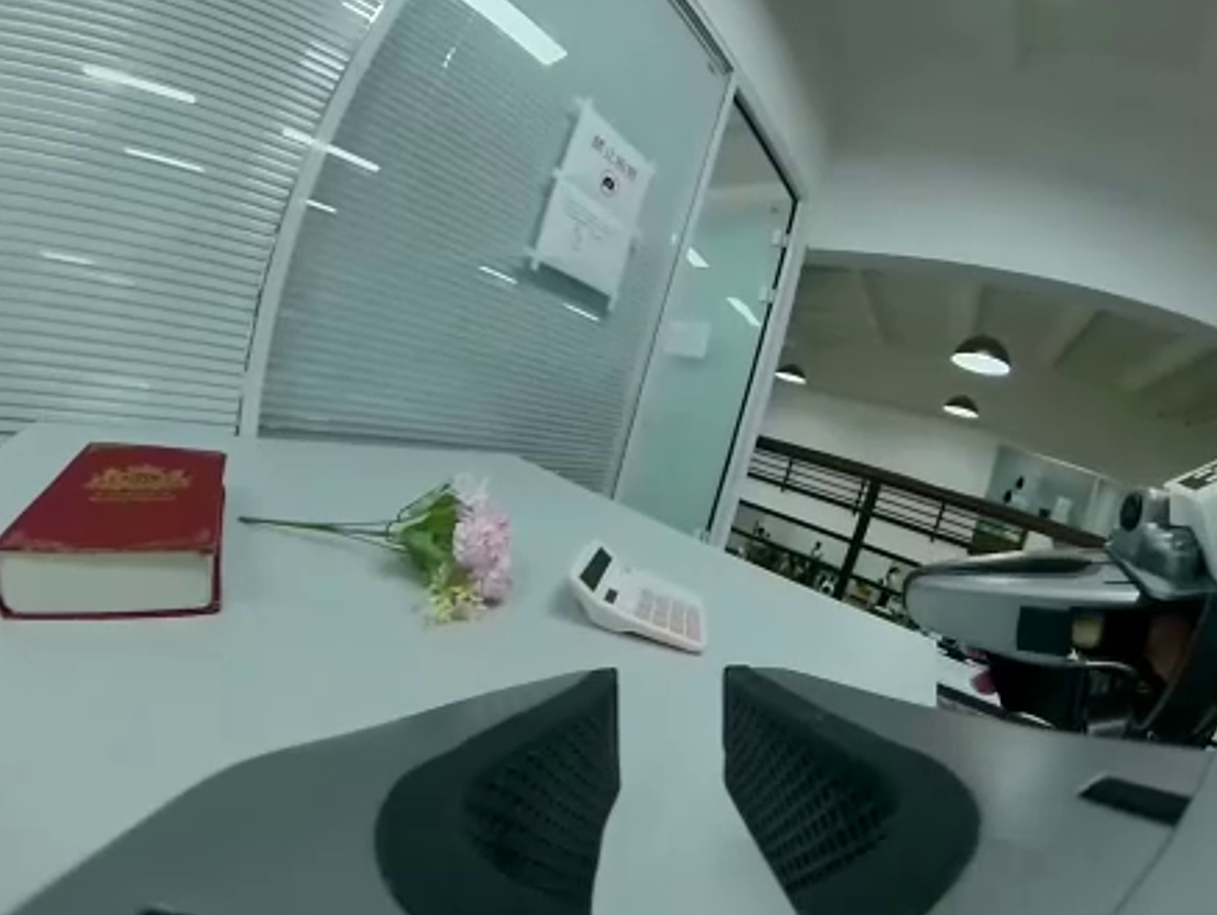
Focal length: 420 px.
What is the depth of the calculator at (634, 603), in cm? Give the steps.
Real span ≈ 15.0 cm
Edge pixels: (570, 569), (705, 641)
Apparent span = sqrt((705 - 570)^2 + (641 - 569)^2) = 153 px
Depth = focal length * real span / apparent span = 420 * 15.0 / 153 = 41.2 cm
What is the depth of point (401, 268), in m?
0.765
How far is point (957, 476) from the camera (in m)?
4.152
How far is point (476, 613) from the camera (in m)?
0.347
